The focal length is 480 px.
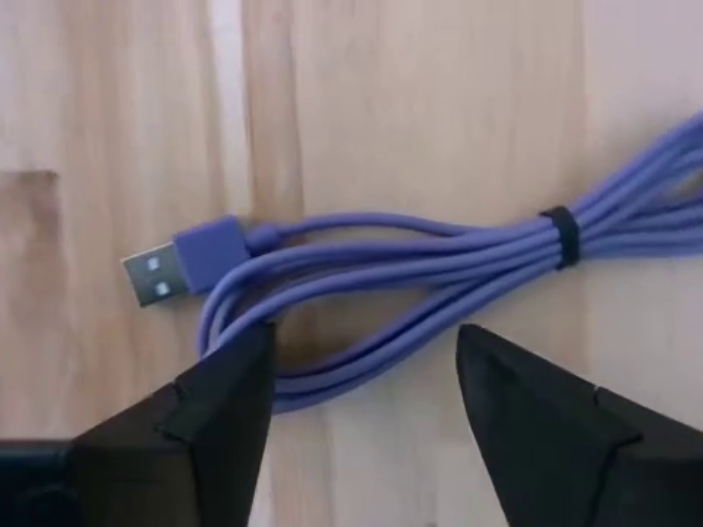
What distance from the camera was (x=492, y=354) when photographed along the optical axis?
0.088 metres

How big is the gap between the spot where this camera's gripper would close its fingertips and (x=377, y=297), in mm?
14

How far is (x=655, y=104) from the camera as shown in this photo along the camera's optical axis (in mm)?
140

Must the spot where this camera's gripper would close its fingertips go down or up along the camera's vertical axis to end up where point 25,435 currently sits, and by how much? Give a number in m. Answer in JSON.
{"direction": "down", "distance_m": 0.021}

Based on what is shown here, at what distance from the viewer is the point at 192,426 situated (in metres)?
0.060

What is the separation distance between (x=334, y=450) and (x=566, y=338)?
68 mm

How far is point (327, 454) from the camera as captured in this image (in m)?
0.124

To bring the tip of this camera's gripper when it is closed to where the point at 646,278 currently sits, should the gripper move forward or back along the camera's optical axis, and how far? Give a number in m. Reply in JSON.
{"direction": "forward", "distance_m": 0.022}

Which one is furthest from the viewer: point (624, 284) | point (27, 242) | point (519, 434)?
point (624, 284)

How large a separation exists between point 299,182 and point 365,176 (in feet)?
0.055

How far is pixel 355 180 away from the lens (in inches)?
4.72

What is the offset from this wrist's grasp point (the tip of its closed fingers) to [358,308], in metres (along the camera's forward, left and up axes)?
(0.006, 0.001, 0.009)

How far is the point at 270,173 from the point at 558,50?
0.086m

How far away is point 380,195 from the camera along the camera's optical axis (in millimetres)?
121

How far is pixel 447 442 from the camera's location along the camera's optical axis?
0.132m

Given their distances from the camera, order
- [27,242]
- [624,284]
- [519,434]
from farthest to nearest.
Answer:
1. [624,284]
2. [27,242]
3. [519,434]

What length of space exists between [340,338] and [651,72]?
0.115m

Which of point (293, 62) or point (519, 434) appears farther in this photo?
point (293, 62)

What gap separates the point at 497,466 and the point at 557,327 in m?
0.055

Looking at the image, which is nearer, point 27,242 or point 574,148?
point 27,242

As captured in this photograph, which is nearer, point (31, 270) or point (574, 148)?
point (31, 270)

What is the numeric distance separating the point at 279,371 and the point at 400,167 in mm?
59

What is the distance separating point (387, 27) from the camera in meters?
0.123

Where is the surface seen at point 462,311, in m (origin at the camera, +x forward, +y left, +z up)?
(0.114, -0.026, -0.011)

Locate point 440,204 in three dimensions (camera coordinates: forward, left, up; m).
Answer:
(0.124, -0.022, 0.015)

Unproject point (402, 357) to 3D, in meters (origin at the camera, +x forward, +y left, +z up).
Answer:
(0.112, -0.012, -0.022)

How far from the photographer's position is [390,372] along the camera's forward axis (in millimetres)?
123
